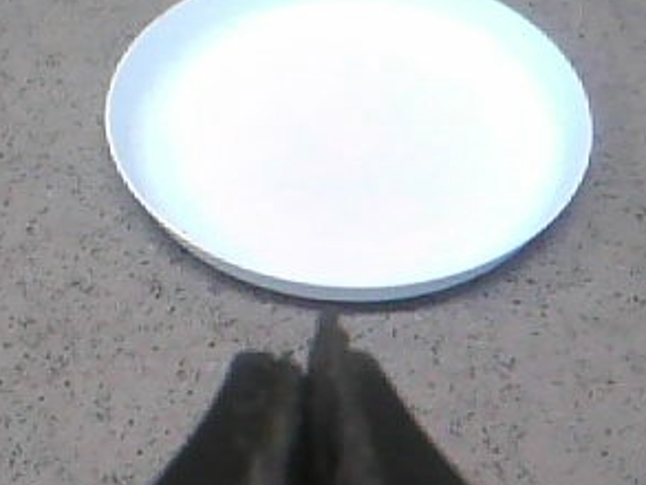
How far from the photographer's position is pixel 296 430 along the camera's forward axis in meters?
0.10

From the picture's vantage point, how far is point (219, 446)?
3.86 inches

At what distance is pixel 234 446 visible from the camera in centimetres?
9.8

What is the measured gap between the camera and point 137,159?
402mm

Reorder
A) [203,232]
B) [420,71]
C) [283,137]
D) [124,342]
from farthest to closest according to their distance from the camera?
[420,71] → [283,137] → [203,232] → [124,342]

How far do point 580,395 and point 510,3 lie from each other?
0.697 ft

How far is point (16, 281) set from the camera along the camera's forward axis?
375 mm

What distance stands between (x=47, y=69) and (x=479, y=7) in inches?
7.30

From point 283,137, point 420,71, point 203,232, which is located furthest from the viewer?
point 420,71

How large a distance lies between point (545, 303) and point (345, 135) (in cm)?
10.7

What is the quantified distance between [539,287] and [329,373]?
27.6 centimetres

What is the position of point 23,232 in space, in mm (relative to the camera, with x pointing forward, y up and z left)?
(390, 4, 108)

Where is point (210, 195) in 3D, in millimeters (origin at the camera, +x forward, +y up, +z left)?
(404, 18, 42)

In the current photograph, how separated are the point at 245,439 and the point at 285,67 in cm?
36.9

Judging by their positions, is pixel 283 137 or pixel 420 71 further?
pixel 420 71

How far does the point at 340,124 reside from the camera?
17.09 inches

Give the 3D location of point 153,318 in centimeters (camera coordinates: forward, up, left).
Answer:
(36.6, -2.6, 5.7)

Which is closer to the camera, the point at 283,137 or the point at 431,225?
the point at 431,225

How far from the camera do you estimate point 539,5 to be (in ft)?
1.61

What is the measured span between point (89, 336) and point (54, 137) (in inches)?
3.95

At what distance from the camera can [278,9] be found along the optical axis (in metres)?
0.47

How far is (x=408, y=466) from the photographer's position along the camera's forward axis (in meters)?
0.09

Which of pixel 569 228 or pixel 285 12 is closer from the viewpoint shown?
pixel 569 228
